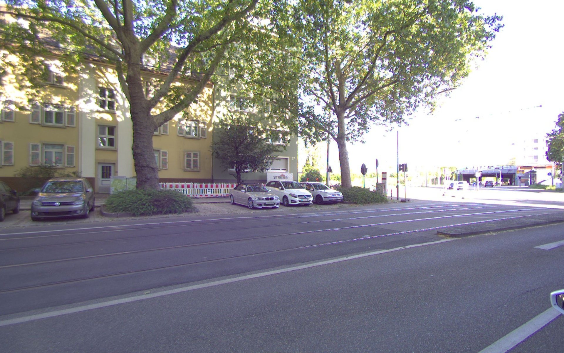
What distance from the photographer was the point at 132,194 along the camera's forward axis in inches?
523

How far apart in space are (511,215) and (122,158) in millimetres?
25722

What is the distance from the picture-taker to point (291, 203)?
18.3m

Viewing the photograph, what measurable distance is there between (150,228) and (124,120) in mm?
19058

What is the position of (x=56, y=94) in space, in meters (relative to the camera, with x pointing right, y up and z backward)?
(-16.97, 6.04, -21.60)

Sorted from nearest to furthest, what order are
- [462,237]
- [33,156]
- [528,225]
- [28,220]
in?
[462,237], [528,225], [28,220], [33,156]

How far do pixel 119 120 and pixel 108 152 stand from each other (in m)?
2.60

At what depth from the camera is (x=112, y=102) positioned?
2350 centimetres

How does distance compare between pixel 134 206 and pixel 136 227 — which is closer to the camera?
pixel 136 227

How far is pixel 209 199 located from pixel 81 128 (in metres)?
12.4

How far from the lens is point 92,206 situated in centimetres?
1426

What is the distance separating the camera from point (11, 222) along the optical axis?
396 inches

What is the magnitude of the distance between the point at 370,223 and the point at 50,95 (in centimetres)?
2454

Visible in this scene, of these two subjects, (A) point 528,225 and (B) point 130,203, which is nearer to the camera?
(A) point 528,225

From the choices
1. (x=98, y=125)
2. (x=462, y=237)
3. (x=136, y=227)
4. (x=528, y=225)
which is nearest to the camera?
(x=462, y=237)

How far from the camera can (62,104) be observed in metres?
21.8

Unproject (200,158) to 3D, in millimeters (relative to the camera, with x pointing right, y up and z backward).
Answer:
(-7929, 1808, -27488)

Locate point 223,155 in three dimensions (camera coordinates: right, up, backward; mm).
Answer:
(-5473, 2049, -26165)

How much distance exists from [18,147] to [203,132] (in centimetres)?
1338

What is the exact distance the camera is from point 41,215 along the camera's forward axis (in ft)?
35.0

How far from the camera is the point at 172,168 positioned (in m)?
26.1

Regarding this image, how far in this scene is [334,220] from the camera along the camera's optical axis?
9821 millimetres

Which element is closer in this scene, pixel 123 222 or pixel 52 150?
pixel 123 222
